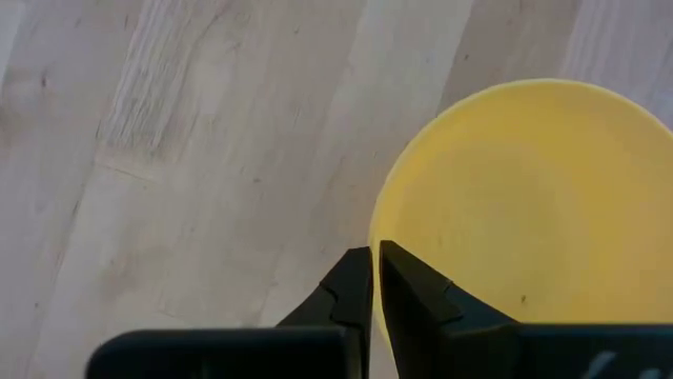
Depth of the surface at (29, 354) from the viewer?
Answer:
About 152 mm
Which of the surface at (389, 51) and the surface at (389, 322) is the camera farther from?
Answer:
The surface at (389, 51)
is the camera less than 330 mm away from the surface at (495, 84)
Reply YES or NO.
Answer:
YES
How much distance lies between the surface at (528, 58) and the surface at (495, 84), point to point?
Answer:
About 19 mm
